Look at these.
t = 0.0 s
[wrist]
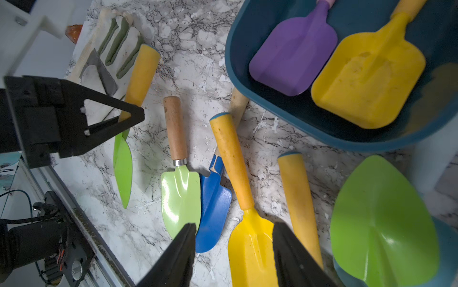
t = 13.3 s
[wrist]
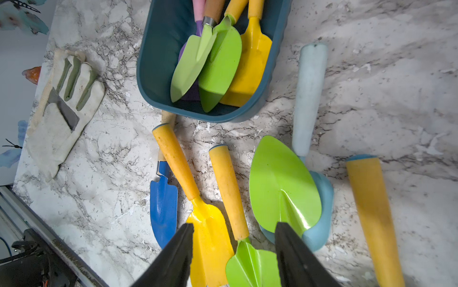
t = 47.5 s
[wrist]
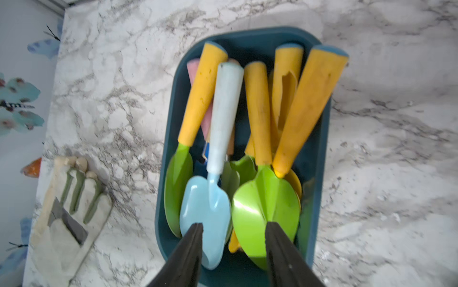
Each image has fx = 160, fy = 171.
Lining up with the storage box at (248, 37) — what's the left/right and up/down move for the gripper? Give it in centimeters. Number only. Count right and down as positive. +1.7, -10.4
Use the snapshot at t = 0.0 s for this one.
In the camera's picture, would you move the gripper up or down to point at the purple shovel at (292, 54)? up
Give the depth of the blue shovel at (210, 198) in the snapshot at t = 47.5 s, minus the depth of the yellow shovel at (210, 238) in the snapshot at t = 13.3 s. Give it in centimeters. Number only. -3.4
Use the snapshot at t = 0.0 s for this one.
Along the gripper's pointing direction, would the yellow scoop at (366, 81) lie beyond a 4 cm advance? Yes
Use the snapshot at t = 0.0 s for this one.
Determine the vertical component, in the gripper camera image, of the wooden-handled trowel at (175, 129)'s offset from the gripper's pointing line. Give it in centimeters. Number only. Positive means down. -0.7
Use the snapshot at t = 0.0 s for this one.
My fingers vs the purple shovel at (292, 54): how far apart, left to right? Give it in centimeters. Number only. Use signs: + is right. +6.9
